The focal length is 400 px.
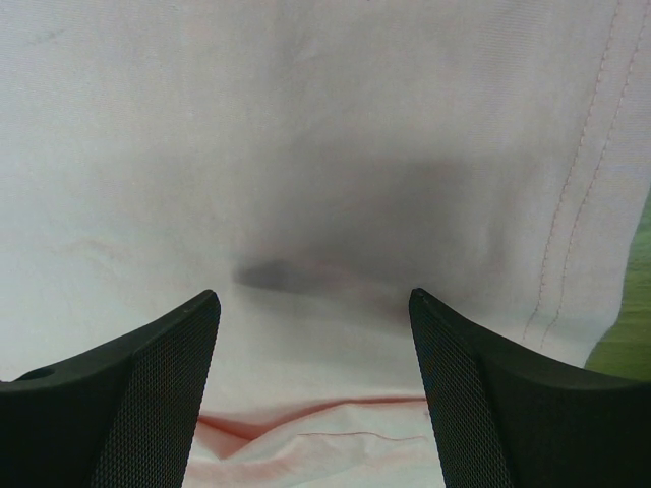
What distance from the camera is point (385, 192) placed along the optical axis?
134 millimetres

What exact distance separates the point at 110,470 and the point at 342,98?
0.111m

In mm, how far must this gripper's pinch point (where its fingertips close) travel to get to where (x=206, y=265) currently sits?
46

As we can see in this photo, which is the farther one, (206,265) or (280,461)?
(280,461)

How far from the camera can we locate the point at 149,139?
0.462 ft

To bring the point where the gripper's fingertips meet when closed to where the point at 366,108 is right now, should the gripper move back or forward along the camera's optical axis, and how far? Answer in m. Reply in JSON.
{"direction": "back", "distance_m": 0.026}

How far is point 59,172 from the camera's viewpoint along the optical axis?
0.153 metres

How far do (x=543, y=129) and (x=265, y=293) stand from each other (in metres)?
0.113

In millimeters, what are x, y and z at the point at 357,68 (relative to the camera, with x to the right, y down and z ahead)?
(9, -53, 118)

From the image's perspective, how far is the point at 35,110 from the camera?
0.143 m

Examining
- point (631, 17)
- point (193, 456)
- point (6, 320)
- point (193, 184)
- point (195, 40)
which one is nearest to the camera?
point (631, 17)

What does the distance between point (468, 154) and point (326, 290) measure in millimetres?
72

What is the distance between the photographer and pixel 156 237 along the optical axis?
0.521ft

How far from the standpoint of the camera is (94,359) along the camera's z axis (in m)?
0.086

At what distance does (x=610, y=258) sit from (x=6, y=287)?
0.825 feet

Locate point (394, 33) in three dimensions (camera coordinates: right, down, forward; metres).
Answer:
(0.019, -0.060, 0.112)

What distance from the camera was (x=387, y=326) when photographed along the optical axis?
159mm

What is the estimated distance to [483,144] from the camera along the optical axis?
0.121 m

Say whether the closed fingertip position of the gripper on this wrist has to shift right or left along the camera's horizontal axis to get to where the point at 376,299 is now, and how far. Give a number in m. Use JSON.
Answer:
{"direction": "right", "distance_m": 0.025}

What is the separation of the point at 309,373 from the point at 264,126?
0.107m

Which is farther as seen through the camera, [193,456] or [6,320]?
[193,456]

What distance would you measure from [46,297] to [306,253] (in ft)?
0.426

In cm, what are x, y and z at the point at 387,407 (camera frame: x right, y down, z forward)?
(2.6, 7.2, 17.8)

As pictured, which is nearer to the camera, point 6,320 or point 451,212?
point 451,212

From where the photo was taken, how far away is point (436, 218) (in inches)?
5.30

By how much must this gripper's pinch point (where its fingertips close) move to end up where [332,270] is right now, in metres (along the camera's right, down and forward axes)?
(0.007, -0.010, 0.002)

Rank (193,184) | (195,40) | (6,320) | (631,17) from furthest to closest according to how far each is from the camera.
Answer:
(6,320), (193,184), (195,40), (631,17)
